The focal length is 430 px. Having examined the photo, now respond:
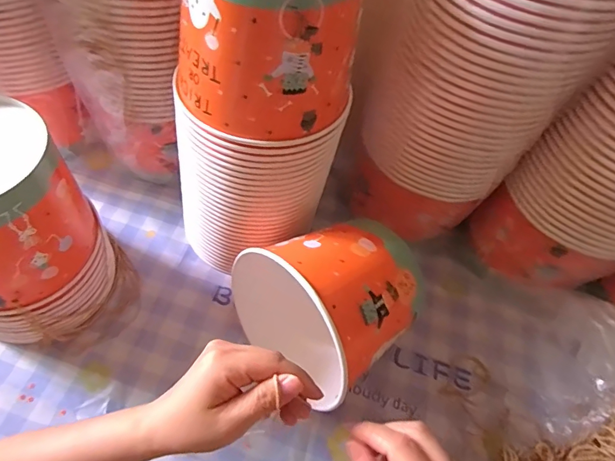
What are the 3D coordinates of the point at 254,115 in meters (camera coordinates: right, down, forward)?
(-0.043, -0.091, 0.337)

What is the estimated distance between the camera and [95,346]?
441mm

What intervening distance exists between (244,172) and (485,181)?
246 millimetres

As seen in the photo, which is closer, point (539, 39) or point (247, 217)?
point (539, 39)

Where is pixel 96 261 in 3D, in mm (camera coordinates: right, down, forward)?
(-225, 33, 431)

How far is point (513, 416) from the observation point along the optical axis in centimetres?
49.6

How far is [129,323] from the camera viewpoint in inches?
18.40

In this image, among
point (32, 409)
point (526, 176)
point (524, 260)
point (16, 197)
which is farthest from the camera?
point (524, 260)

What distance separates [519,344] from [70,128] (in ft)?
2.037

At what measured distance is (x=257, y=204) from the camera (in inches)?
16.66

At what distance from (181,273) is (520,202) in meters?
0.388

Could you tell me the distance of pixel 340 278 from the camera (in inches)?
14.70

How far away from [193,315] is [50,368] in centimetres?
15.9

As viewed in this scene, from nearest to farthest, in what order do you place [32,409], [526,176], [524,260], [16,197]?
1. [16,197]
2. [32,409]
3. [526,176]
4. [524,260]

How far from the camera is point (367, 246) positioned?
41.6 cm

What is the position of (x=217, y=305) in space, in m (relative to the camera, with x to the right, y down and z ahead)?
(-0.108, 0.089, 0.501)

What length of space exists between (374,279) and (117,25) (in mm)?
332

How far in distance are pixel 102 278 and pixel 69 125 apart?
0.735 ft

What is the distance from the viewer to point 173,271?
0.509m

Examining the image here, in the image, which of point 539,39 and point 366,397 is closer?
point 539,39

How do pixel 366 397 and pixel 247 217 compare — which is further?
pixel 366 397

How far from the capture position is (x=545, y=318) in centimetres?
55.9

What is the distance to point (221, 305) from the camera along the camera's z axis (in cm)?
50.2
